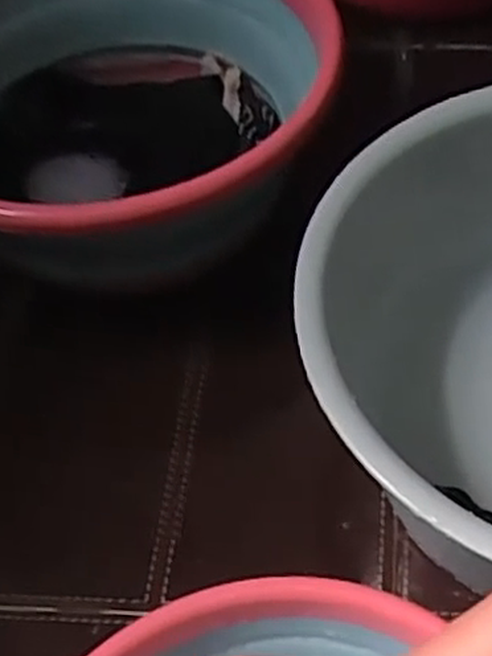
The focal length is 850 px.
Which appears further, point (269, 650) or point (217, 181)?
point (217, 181)

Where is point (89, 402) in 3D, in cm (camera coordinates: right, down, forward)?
(-13.5, 6.8, 76.0)

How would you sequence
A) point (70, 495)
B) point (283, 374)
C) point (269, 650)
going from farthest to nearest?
1. point (70, 495)
2. point (283, 374)
3. point (269, 650)

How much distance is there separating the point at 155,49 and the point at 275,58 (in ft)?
0.428

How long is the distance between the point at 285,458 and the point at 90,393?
17.6cm

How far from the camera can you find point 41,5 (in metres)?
0.807

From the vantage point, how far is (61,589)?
821mm

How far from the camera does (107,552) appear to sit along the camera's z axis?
811 mm

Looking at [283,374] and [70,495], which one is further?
[70,495]

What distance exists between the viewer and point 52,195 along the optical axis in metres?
0.740

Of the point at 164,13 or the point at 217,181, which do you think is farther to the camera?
the point at 164,13

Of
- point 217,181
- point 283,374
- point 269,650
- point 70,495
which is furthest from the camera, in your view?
point 70,495

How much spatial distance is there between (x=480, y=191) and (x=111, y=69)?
1.228ft

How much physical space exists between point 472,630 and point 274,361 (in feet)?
1.449

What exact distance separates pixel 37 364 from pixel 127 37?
30.7 cm

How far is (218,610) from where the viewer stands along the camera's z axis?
1.390 ft

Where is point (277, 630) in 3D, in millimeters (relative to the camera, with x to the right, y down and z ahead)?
(16, 162, 440)

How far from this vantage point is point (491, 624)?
0.286 metres

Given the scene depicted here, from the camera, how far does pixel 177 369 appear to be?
72.6 centimetres

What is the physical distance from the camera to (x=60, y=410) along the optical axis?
768 millimetres

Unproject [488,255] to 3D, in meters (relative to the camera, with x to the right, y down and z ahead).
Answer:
(0.183, -0.053, 0.644)

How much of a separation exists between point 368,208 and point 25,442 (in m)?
0.393

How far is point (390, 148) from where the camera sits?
58.0 centimetres
